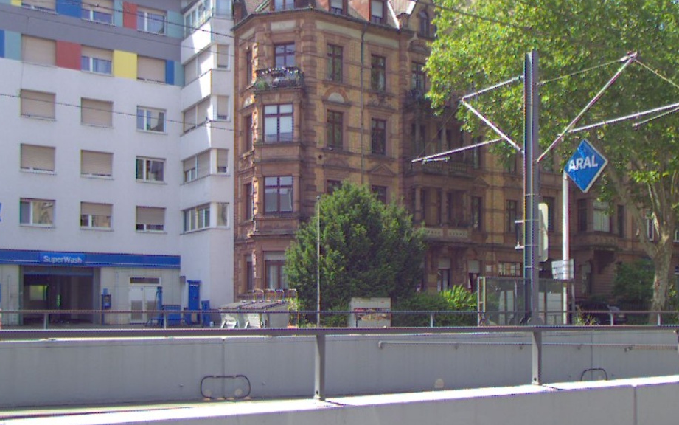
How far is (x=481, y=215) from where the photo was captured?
44.5m

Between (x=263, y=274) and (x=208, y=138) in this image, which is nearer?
(x=263, y=274)

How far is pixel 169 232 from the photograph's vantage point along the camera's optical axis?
4242 centimetres

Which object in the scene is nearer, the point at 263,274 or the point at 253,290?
the point at 253,290

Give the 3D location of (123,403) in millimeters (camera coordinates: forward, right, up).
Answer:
(10918, -3378, -2860)

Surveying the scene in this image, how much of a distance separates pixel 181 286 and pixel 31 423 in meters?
33.1

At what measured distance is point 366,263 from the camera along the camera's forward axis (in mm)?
31916

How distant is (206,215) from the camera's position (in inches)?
1554

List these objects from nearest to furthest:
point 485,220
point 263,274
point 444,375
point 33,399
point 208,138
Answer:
point 33,399
point 444,375
point 263,274
point 208,138
point 485,220

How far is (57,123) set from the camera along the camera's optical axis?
129ft

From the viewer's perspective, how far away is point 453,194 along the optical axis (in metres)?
42.9

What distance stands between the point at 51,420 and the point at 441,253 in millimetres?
33896

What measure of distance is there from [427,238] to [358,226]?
950 centimetres

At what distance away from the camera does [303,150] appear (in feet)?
123

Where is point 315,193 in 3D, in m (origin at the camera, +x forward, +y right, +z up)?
(37.66, -1.27, 0.91)

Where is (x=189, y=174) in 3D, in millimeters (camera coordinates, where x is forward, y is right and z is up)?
(43453, -9031, 2169)

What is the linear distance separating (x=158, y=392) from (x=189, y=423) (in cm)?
95

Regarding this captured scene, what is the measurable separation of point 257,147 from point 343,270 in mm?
9009

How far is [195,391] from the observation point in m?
12.2

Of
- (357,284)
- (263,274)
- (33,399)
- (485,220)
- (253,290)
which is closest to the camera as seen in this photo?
(33,399)

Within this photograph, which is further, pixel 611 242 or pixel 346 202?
pixel 611 242

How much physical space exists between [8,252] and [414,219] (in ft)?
71.2

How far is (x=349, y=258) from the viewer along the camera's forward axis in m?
31.7
